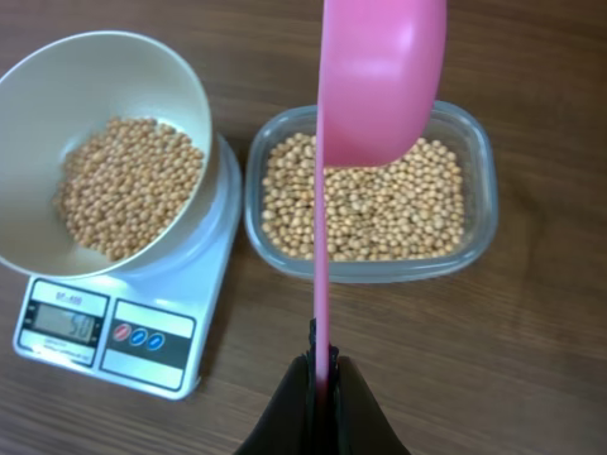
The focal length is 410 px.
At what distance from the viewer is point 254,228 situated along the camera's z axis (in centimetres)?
26.8

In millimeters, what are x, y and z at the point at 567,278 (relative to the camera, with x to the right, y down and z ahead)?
(199, 39, 297)

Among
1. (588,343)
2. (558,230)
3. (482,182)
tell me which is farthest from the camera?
(558,230)

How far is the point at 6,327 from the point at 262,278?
0.221 meters

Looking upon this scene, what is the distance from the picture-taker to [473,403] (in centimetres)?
28.6

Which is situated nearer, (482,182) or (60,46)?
(482,182)

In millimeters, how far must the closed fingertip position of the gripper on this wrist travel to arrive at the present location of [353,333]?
223

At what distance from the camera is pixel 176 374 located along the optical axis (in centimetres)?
30.6

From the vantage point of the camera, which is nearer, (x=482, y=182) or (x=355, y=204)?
(x=482, y=182)

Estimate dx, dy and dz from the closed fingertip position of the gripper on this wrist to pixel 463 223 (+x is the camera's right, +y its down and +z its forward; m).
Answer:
(0.107, -0.038, 0.185)

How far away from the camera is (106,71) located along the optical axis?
0.998ft

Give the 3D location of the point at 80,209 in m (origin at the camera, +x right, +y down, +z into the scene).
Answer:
(-0.166, -0.014, 0.313)

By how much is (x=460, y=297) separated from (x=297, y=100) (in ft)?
0.714

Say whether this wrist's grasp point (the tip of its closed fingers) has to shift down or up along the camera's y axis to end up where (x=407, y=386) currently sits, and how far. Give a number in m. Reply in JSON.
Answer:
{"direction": "down", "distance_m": 0.082}

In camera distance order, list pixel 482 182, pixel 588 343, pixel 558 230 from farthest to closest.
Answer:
pixel 558 230
pixel 588 343
pixel 482 182

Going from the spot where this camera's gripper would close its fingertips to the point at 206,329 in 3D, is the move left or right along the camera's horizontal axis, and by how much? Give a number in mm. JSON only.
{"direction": "left", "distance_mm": 77}

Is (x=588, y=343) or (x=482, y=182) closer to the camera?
(x=482, y=182)

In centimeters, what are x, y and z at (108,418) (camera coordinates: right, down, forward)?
(-15.0, 14.8, 32.2)

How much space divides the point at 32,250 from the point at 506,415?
0.346 meters

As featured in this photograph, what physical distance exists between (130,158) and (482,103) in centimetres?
29.0

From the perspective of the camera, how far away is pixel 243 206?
346 millimetres

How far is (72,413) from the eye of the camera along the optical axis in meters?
0.328

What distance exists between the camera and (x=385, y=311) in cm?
31.1

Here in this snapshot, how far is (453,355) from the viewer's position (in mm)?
296

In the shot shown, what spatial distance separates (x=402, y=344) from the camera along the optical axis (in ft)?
0.995

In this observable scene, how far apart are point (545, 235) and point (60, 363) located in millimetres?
388

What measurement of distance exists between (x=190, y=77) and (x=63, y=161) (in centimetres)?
14.1
